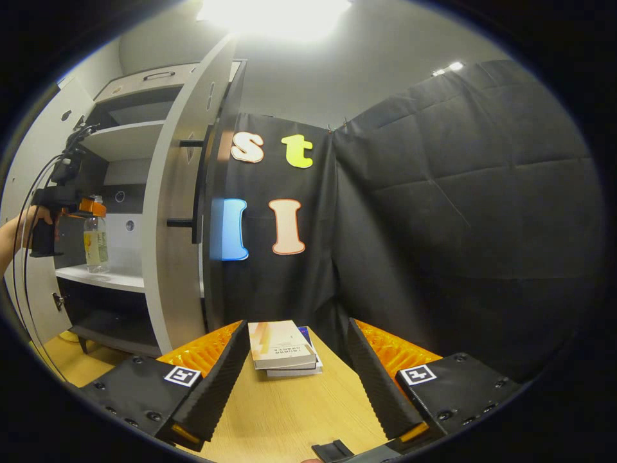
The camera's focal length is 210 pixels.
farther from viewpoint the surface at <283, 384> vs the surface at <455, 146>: the surface at <455, 146>
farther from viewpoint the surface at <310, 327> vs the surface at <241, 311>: the surface at <310, 327>
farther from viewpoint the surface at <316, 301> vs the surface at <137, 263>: the surface at <316, 301>
